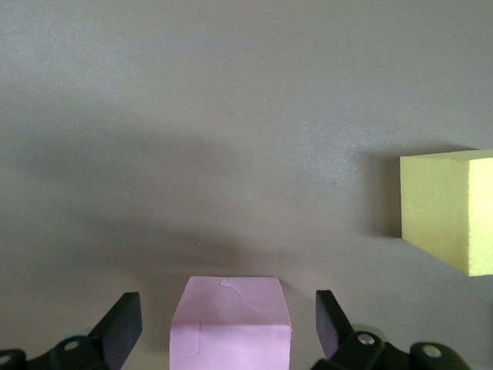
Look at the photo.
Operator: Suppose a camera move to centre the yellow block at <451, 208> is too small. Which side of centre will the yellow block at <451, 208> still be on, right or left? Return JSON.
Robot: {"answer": "right"}
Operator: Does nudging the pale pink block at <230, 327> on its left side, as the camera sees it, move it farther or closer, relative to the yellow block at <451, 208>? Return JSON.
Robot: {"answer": "closer"}
